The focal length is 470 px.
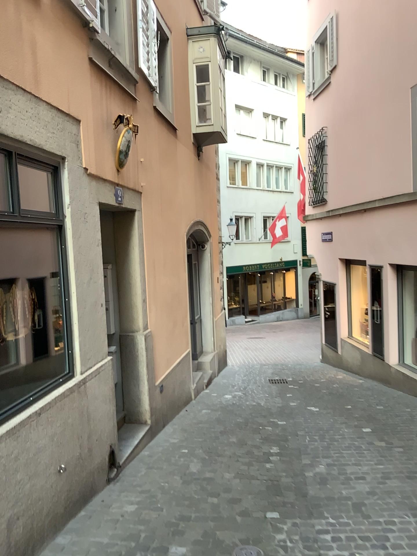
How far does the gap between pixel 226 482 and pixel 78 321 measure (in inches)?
73.4

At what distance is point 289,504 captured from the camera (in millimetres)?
3561

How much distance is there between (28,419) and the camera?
2773 millimetres

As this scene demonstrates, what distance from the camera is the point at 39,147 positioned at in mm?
3102

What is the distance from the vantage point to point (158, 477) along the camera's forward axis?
13.5 ft

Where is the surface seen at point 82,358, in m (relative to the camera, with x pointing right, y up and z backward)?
(-1.00, -0.65, -3.68)

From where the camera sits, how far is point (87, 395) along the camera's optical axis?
11.9 ft

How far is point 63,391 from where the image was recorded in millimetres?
3203

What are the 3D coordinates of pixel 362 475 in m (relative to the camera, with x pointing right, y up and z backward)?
(1.34, -1.74, -4.06)

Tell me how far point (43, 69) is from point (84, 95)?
0.65 meters

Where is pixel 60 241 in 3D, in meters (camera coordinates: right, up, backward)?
(-1.13, 0.27, -3.54)

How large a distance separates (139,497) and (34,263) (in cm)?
203

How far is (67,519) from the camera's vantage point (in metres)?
3.30

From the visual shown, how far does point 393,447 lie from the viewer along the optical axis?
4.71 metres

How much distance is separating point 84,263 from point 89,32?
1.93m

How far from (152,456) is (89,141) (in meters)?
3.07

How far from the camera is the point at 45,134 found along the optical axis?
126 inches
